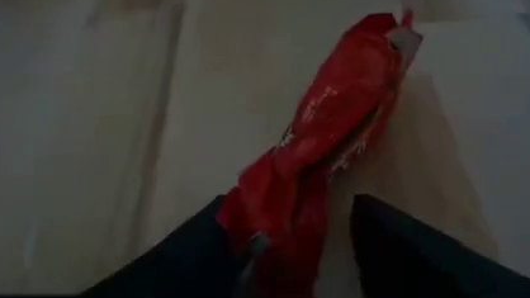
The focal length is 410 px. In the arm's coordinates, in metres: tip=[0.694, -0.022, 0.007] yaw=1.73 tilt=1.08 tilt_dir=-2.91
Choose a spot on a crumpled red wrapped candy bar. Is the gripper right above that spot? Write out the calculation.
Crumpled red wrapped candy bar: at (326, 159)
Where the gripper would land: (299, 212)
Error right in the image ≈ 0.008 m
Error up in the image ≈ 0.001 m
Image right, in the arm's axes = (cos(yaw), sin(yaw)) = (cos(1.73), sin(1.73)) = (-0.159, 0.987)
Image up, in the arm's axes = (-sin(yaw), cos(yaw)) = (-0.987, -0.159)
Move = error right · image right + error up · image up = 0.008 · (-0.159, 0.987) + 0.001 · (-0.987, -0.159) = (-0.002, 0.008) m
Target = tip + move = (0.694, -0.022) + (-0.002, 0.008) = (0.692, -0.014) m
Distance to move = √((-0.002)² + 0.008²) = 0.008 m
Lined up (within 0.02 m)? 0.008 < 0.02, so yes
